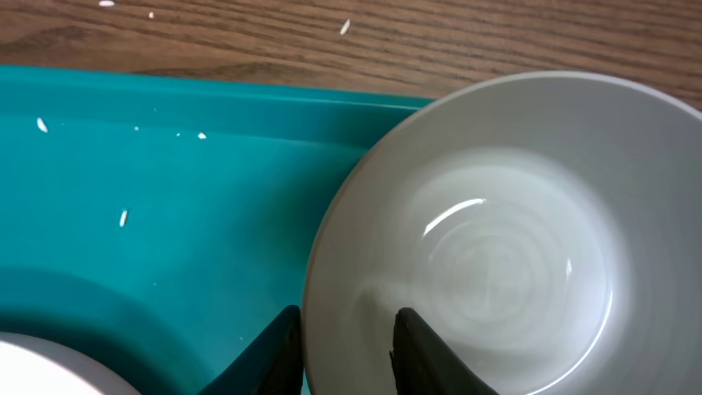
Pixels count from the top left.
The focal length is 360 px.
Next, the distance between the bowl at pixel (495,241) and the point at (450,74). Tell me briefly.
roughly 2.5 in

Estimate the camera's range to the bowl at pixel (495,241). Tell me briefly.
4.6 in or so.

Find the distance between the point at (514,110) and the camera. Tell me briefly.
3.8 in, roughly.

